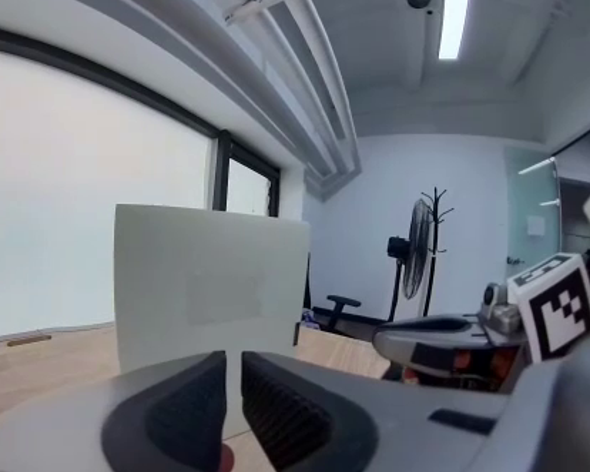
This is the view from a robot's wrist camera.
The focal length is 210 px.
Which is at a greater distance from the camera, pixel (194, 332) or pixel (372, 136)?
Pixel (372, 136)
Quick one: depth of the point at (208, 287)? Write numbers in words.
Twenty-one centimetres
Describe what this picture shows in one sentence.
A gripper with two dark fingertips faces an upright pale panel on a wooden surface, in a white room with a large window, ceiling pipes, a fan and a coat rack.
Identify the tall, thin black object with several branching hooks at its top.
It is a coat rack.
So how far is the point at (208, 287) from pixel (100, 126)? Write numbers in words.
One hundred six centimetres
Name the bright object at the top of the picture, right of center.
It is a long ceiling light.
